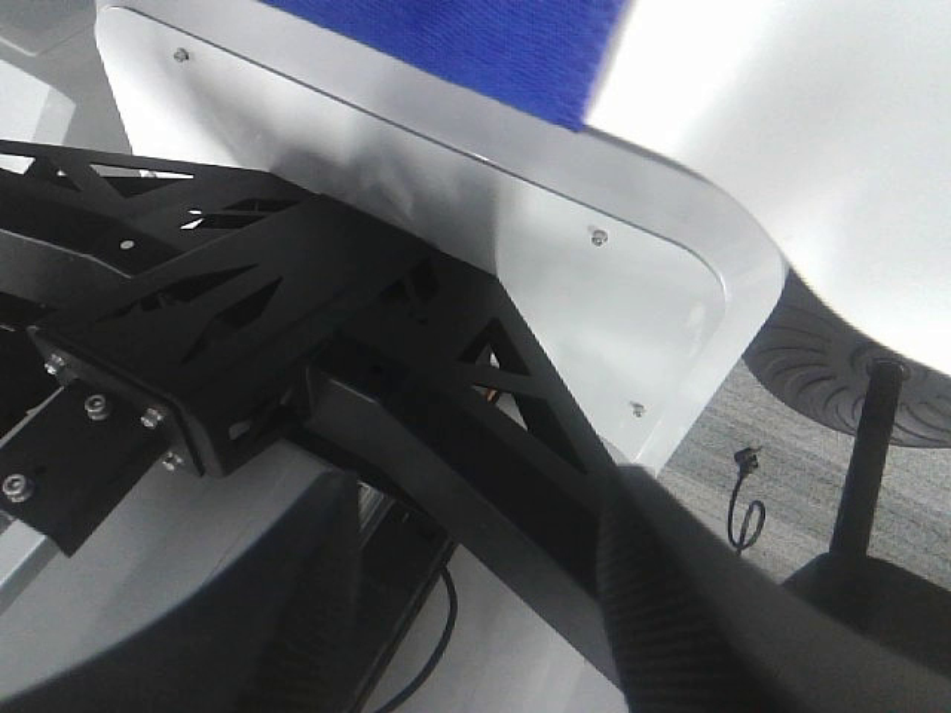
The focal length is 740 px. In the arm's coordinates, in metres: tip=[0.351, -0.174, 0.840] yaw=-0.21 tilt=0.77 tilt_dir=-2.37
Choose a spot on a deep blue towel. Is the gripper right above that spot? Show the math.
Deep blue towel: at (526, 52)
Where the gripper would land: (657, 192)
Error right in the picture ≈ -0.031 m
Error up in the picture ≈ 0.027 m
Picture right, in the arm's axes = (cos(yaw), sin(yaw)) = (cos(-0.21), sin(-0.21)) = (0.978, -0.208)
Picture up, in the arm's axes = (-sin(yaw), cos(yaw)) = (0.208, 0.978)
Move = error right * picture right + error up * picture up = -0.031 * (0.978, -0.208) + 0.027 * (0.208, 0.978) = (-0.025, 0.033) m
New position = tip + move = (0.351, -0.174) + (-0.025, 0.033) = (0.326, -0.141) m
Distance to move = sqrt((-0.025)^2 + 0.033^2) = 0.041 m
Lined up (within 0.02 m)? 0.041 >= 0.02, so no
